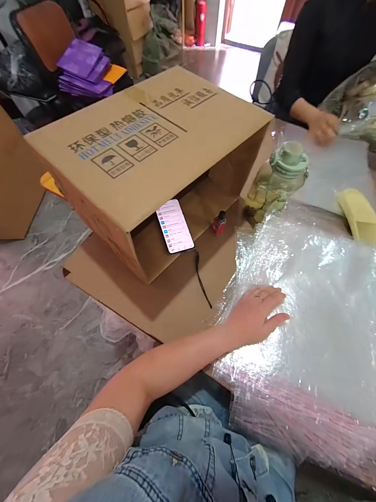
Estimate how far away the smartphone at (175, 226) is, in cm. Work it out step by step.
Opposite edges: (165, 203), (183, 252)
Real span across the line of sight ≈ 14.2 cm
Apparent span = √((183 − 165)² + (252 − 203)²) = 52 px
Focal length ≈ 190 px
Depth = focal length × real span / apparent span = 190 × 14.2 / 52 = 51.9 cm
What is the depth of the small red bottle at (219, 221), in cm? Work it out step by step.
Opposite edges: (224, 211), (214, 234)
Real span across the line of sight ≈ 6.8 cm
Apparent span = √((224 − 214)² + (234 − 211)²) = 25 px
Depth = focal length × real span / apparent span = 190 × 6.8 / 25 = 51.7 cm
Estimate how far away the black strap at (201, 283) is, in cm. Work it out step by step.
Opposite edges: (195, 248), (210, 308)
Real span across the line of sight ≈ 15.8 cm
Apparent span = √((210 − 195)² + (308 − 248)²) = 62 px
Depth = focal length × real span / apparent span = 190 × 15.8 / 62 = 48.4 cm
